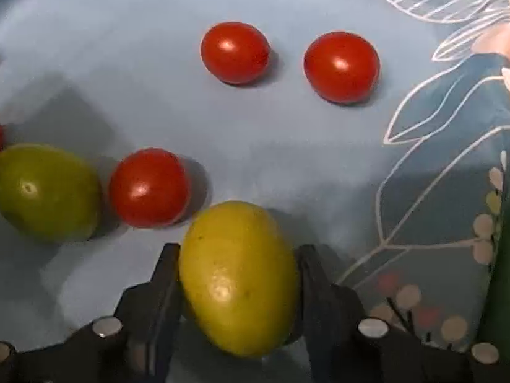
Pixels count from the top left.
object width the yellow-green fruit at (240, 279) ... 1.2 inches.
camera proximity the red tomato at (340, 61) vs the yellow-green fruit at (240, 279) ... The yellow-green fruit.
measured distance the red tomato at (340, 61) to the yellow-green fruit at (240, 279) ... 3.8 inches.
